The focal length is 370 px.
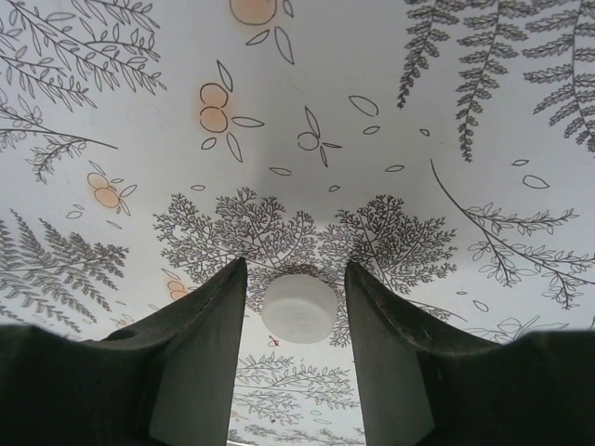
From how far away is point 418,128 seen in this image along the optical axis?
0.361 feet

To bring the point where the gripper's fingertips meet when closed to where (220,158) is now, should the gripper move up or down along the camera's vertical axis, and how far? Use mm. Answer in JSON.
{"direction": "up", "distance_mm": 41}

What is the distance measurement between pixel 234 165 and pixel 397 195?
57mm

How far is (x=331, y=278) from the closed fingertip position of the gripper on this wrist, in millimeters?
17

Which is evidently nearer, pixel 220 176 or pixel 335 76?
pixel 335 76

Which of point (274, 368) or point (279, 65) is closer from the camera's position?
point (279, 65)

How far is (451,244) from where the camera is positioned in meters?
0.134

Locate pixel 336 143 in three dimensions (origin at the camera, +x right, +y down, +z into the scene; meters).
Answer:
(0.012, -0.025, 0.117)

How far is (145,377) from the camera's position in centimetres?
5.2

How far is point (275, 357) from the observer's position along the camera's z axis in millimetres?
197

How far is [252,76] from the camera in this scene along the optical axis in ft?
0.356

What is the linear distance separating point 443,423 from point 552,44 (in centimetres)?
9.4

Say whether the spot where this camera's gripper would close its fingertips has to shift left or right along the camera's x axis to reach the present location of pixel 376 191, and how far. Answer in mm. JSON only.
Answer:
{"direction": "right", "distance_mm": 28}

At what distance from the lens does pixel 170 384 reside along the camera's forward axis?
6.1 cm

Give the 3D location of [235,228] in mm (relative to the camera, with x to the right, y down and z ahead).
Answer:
(-25, 3, 146)

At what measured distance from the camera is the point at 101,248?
166 mm

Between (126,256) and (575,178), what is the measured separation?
6.89 inches

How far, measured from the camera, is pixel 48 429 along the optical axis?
0.122 feet

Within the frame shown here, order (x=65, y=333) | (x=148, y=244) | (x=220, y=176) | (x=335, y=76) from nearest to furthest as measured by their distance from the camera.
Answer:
(x=335, y=76) < (x=220, y=176) < (x=148, y=244) < (x=65, y=333)

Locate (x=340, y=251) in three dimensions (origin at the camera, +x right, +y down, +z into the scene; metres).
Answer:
(0.016, 0.012, 0.144)

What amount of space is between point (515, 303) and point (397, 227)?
0.062 m

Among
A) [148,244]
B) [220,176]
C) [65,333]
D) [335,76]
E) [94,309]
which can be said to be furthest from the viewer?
[65,333]

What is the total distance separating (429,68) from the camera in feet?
0.326

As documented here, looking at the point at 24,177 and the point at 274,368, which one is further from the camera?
the point at 274,368

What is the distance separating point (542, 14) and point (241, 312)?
0.412ft

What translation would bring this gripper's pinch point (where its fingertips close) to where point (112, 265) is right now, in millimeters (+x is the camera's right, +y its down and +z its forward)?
(-87, 2, 23)

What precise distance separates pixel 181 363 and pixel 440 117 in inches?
3.70
